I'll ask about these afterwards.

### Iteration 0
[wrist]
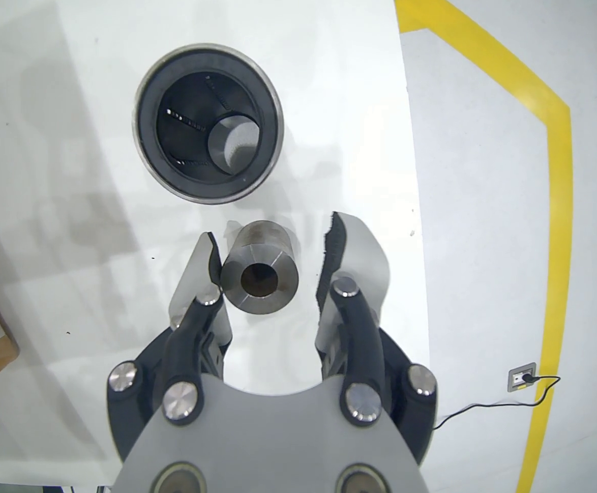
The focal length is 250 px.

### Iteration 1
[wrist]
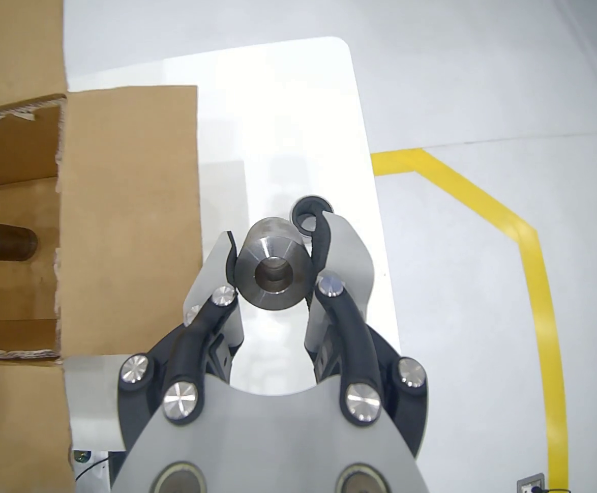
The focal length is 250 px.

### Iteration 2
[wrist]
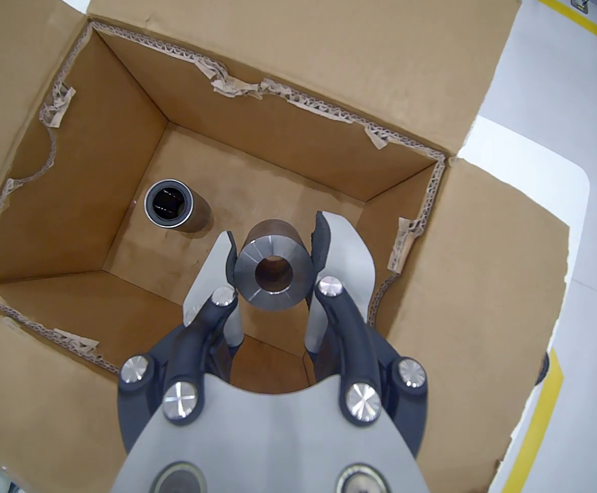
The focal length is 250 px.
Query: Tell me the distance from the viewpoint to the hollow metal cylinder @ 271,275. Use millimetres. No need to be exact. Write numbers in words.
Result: one hundred twelve millimetres
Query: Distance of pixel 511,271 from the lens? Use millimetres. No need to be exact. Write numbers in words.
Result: one hundred seventy-four millimetres
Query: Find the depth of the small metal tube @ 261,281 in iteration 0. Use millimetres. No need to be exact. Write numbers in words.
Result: one hundred fourteen millimetres
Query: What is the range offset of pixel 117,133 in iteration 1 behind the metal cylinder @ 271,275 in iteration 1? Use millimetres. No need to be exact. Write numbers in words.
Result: seventy-five millimetres
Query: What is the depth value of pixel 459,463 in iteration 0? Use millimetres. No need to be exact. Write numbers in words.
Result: one thousand one hundred thirty-one millimetres
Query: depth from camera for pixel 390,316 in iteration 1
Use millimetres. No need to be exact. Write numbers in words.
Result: three hundred forty-four millimetres
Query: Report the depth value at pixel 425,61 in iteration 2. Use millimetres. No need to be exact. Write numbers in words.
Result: one hundred fifty-four millimetres
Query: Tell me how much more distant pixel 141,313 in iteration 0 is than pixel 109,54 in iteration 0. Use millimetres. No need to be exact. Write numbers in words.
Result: fifty-three millimetres
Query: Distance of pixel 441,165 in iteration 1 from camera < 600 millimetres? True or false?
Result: false
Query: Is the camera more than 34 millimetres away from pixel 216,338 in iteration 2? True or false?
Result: true
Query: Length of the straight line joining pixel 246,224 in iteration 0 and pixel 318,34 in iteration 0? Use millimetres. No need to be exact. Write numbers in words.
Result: one hundred seventeen millimetres
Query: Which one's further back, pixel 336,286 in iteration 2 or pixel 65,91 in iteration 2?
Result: pixel 65,91 in iteration 2
